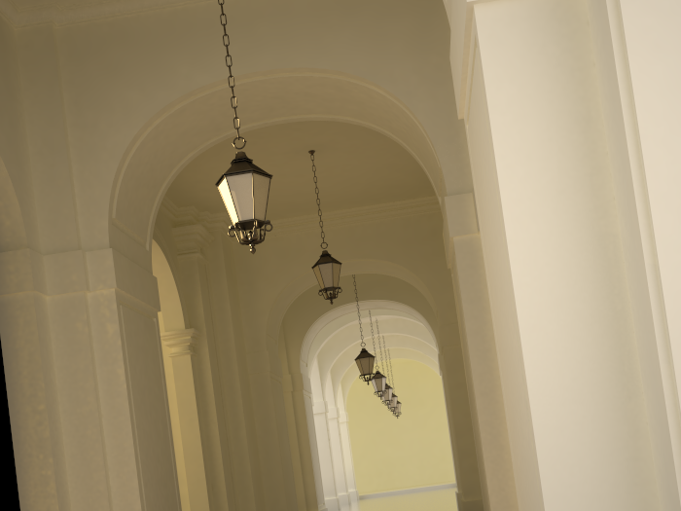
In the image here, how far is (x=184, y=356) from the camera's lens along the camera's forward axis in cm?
1553

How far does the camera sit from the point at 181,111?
9.90 meters

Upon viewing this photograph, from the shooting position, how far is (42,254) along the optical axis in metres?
9.29

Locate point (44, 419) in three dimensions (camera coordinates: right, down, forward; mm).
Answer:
(-2997, 1639, 8571)

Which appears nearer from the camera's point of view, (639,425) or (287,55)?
(639,425)

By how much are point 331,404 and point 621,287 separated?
3083cm

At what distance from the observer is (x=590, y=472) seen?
158 inches

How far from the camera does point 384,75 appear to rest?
944cm

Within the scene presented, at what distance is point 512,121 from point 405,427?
39.7 m

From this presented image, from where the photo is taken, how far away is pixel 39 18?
9.84 m

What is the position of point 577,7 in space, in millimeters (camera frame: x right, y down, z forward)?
(1184, -1209, 4547)

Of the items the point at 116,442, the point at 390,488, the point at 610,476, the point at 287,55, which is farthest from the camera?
the point at 390,488

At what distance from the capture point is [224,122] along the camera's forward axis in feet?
34.6

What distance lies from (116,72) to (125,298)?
2.38m

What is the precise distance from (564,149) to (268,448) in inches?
538

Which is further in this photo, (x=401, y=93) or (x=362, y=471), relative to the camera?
(x=362, y=471)

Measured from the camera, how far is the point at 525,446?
4489 millimetres

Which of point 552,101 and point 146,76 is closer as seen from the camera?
point 552,101

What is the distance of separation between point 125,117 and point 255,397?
8.84 m

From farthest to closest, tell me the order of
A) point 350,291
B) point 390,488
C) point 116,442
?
point 390,488, point 350,291, point 116,442

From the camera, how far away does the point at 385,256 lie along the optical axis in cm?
1773

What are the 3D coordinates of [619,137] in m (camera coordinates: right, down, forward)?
(1.30, -0.54, 4.12)

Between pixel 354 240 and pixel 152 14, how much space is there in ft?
28.3
